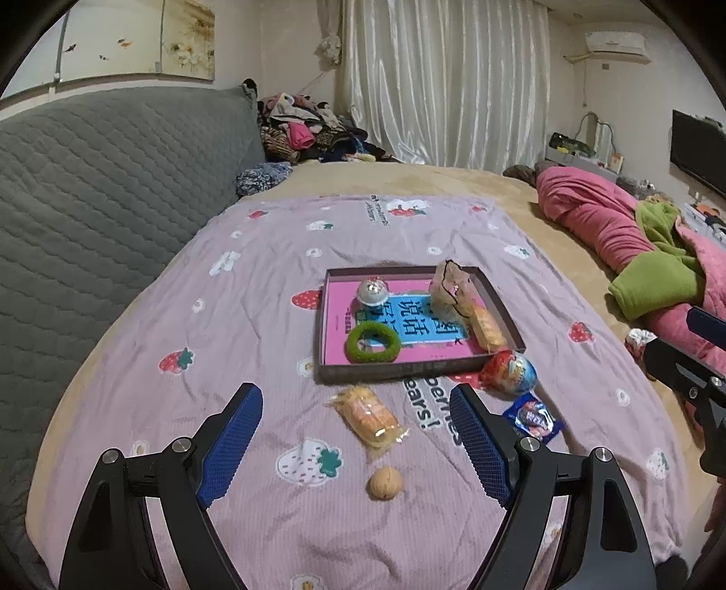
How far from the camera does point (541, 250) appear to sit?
0.64 metres

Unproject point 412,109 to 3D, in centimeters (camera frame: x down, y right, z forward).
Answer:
(-180.1, 47.9, 200.3)

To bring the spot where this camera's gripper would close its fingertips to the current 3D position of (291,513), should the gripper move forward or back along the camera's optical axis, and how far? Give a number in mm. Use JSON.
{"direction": "forward", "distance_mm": 92}

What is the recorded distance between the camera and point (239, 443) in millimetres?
88

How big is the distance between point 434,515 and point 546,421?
0.17 meters

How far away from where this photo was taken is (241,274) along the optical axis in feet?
1.83

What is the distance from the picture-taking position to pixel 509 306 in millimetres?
479

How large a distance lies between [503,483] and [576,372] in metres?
0.41

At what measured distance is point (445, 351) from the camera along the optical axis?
40.4 centimetres

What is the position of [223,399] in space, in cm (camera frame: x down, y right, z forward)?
(11.8, -18.0, 32.9)

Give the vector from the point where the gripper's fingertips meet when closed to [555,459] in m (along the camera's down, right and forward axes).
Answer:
(0.011, 0.060, -0.070)

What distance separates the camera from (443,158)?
7.668 feet

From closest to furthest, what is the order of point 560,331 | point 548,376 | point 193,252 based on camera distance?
point 548,376 < point 560,331 < point 193,252

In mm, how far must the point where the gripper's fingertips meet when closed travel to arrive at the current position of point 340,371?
237

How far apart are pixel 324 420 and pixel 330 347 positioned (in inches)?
4.79

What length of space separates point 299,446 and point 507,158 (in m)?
3.19

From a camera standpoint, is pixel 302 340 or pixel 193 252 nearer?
pixel 302 340

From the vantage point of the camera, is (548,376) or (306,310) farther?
(306,310)

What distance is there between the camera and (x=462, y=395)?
0.343 feet

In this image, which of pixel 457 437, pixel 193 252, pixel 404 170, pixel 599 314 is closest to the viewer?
pixel 457 437

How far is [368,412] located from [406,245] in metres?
0.44

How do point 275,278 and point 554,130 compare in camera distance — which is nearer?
point 275,278

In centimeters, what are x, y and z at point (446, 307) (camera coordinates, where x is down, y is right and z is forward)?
(-0.5, 14.5, 44.8)

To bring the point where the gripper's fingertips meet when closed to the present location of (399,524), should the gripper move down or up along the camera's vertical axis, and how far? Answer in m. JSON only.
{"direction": "down", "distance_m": 0.176}

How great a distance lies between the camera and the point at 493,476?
0.224 feet

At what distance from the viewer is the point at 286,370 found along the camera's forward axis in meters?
0.38

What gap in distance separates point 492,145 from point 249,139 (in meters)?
2.35
